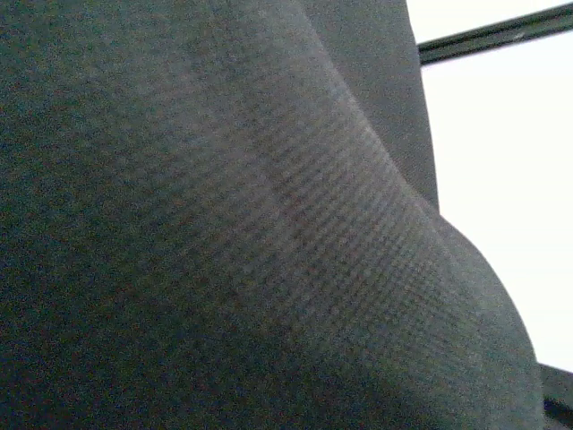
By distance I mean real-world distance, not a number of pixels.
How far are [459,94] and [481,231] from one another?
0.795 feet

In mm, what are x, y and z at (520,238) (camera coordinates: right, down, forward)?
(363, 33, 530)

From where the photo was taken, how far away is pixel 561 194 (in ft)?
1.679

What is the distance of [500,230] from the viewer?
54.5 centimetres

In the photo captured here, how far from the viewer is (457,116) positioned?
604 mm

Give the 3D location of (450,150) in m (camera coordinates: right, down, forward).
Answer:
(0.290, -0.114, 0.601)

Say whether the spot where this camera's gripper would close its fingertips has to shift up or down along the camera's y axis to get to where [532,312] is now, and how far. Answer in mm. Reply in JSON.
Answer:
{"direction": "down", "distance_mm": 106}

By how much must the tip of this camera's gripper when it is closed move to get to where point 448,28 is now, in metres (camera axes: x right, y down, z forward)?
(0.276, -0.349, 0.482)

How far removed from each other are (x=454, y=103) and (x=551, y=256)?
0.292 meters

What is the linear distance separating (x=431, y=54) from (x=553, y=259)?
0.393 m

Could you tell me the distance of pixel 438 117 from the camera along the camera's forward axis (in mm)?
620

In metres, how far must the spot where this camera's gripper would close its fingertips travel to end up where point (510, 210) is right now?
0.573

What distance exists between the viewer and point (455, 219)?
58.2cm

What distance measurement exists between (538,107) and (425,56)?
202mm

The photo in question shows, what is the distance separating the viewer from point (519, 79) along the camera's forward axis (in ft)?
1.844

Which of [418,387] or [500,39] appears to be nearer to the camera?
[418,387]

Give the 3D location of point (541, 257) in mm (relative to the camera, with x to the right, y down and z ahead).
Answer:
(383, 60, 514)

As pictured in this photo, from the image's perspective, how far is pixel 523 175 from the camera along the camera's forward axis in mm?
540

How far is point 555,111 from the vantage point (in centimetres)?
53.0

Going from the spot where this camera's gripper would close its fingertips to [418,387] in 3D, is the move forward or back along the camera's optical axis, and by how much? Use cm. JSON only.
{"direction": "back", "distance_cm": 4.1}

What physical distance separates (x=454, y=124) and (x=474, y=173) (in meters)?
0.096

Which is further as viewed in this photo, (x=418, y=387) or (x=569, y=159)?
(x=569, y=159)

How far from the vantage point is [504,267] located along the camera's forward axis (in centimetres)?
53.6

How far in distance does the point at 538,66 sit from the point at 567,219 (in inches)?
9.74
